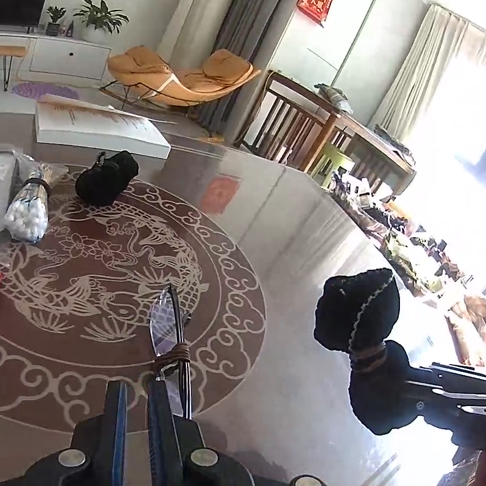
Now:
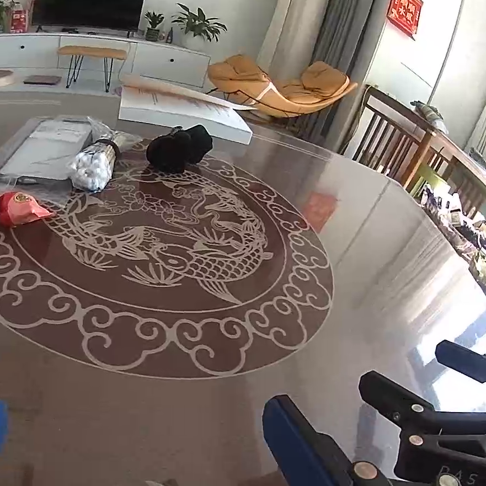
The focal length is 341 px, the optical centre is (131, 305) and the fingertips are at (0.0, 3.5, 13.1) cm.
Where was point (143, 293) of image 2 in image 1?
[104, 351]
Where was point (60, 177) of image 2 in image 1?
out of view
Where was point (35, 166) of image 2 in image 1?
out of view
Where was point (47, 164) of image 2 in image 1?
out of view
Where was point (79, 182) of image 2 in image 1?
[18, 233]
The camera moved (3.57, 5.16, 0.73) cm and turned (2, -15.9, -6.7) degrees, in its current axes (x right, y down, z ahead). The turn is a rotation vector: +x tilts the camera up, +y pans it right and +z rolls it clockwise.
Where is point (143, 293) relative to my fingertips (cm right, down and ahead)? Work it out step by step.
Same point in image 1: (104, 351)
Lens distortion: small
Corrected for the turn = (104, 351) rotated by (-2, 15.9, 6.7) degrees = (193, 366)
Parallax in y = 366 - 293 = 73 px
Pixels from centre = 366 - 305 = 61 px
Depth = (focal length × move down - pixels from centre × move ahead) / parallax = (341 × 5.16 - 61 × 0.73) / 73 = (1759.56 - 44.53) / 73 = 1715.03 / 73 = 23.5 cm
Right of the camera = (x - centre x) × depth / focal length = (143 - 131) × 23.5 / 341 = 0.8 cm
Down from the camera = (y - centre y) × depth / focal length = (293 - 305) × 23.5 / 341 = -0.8 cm
From the fingertips = (right, down, depth) - fingertips = (0.8, -0.8, 23.5) - (0.0, 3.5, 13.1) = (0.8, -4.3, 10.4) cm
Between the fingers? no
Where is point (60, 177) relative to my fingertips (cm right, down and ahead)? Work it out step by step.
Same point in image 1: out of view, so can't triangulate
Depth by eye ≈ 29.2 cm
Right of the camera ≈ -6.5 cm
Down from the camera ≈ -11.7 cm
From the fingertips = (right, down, depth) - fingertips = (-6.5, -11.7, 29.2) - (0.0, 3.5, 13.1) = (-6.5, -15.2, 16.1) cm
Between the fingers? no
